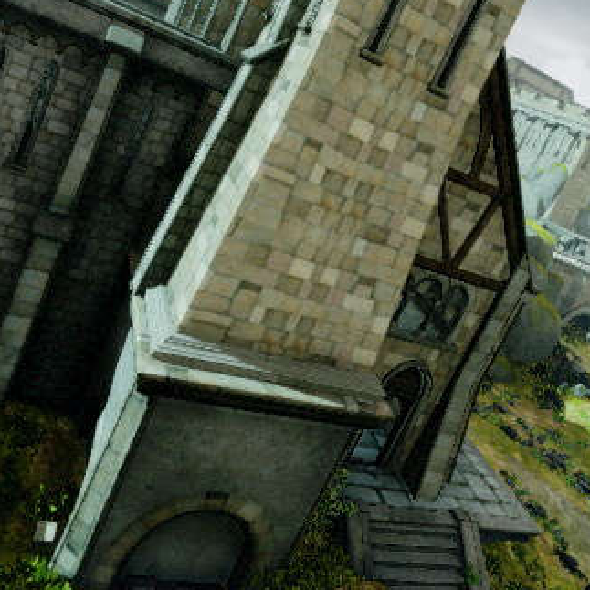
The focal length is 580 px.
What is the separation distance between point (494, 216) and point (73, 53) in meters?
11.0

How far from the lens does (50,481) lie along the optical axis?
44.9 feet

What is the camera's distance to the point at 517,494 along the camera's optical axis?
22.8 m

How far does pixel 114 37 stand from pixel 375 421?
31.8 feet

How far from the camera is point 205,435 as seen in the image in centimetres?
1188

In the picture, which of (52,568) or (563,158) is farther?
(563,158)

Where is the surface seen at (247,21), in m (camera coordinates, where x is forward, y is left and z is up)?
(12.81, 1.11, 6.41)

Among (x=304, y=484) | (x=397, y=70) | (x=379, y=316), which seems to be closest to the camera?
(x=397, y=70)

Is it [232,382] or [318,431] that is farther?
[318,431]

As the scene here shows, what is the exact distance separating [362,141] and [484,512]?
13156mm

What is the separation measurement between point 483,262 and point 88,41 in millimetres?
11311

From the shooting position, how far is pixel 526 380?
32.7m

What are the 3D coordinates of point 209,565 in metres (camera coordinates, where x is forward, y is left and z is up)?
(14.04, 1.75, -5.57)

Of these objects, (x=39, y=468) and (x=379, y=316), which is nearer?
(x=379, y=316)

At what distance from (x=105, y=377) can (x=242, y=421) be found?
164 inches

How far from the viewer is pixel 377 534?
16.6 m

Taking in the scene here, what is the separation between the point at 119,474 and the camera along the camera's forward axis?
11.5 m

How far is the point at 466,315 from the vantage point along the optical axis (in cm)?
1656

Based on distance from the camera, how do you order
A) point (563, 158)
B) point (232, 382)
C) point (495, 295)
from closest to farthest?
point (232, 382) → point (495, 295) → point (563, 158)

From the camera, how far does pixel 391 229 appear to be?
457 inches

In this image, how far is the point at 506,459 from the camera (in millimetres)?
25016

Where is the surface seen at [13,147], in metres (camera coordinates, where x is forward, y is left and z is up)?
(13.04, 6.22, 3.36)

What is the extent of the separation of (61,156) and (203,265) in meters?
5.17
